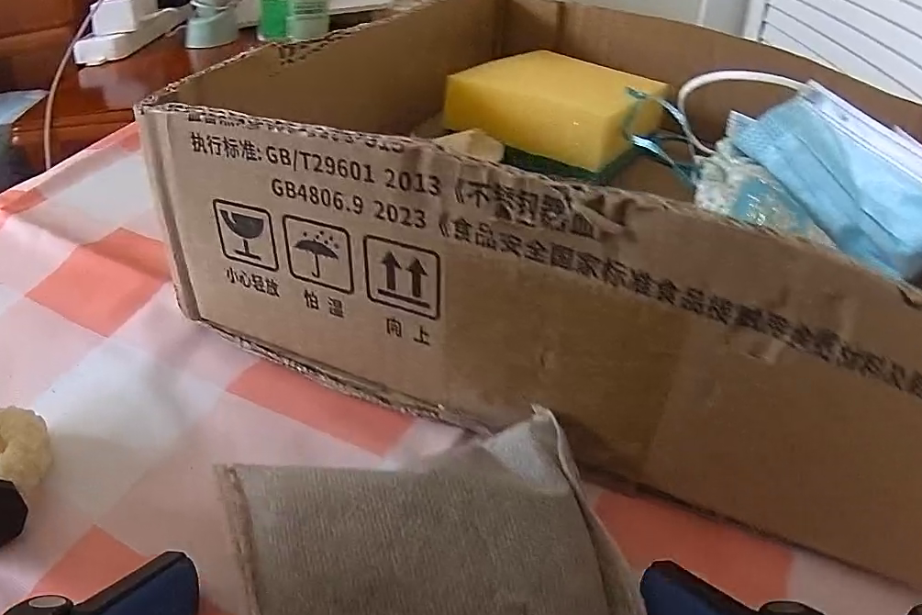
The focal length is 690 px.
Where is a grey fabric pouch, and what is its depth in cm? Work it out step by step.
Location: (405, 602)
Edges: (247, 612), (615, 547)
Apparent span = √((615 - 247)² + (612 - 547)²) = 374 px
True span ≈ 7.8 cm
Distance from the camera = focal length × true span / apparent span = 690 × 7.8 / 374 = 14.4 cm
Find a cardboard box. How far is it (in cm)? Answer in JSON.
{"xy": [880, 424], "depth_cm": 11.8}
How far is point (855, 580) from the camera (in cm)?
14.7
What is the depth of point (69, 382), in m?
0.198
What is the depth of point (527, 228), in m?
0.134
